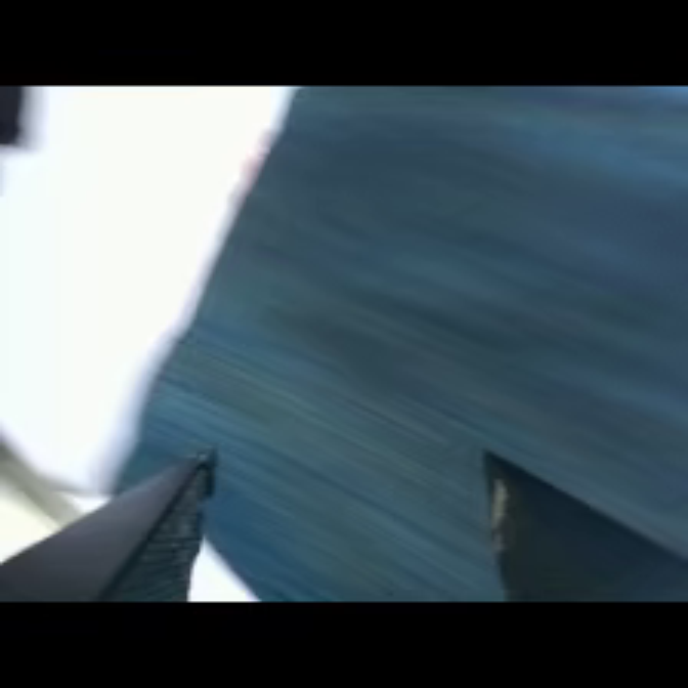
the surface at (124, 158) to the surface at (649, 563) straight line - 44.8 cm
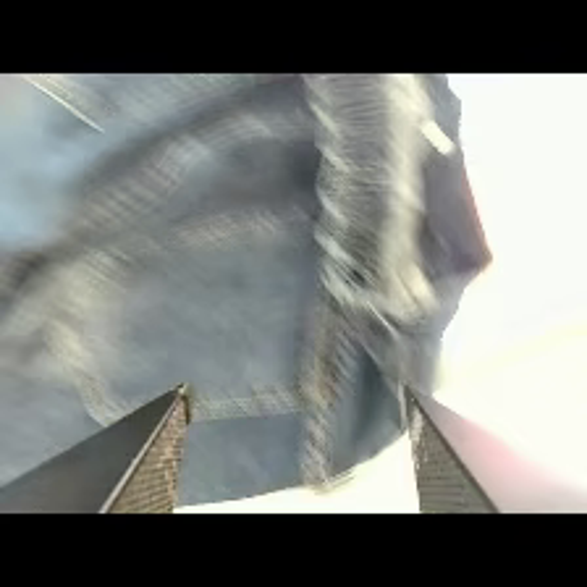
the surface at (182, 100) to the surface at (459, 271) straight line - 18.7 cm
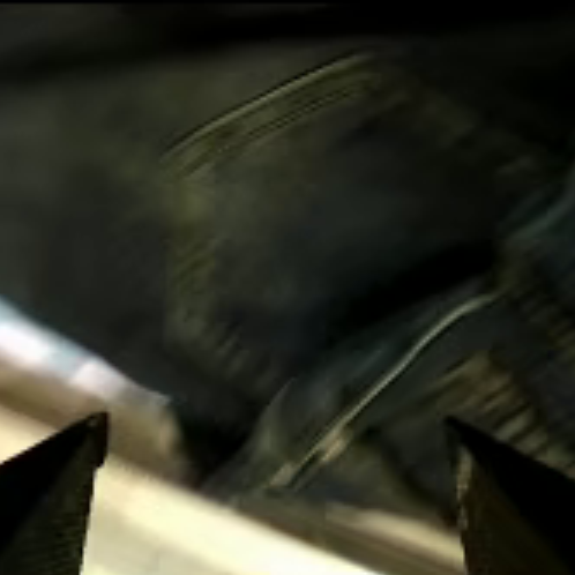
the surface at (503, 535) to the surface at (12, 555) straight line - 8.7 cm
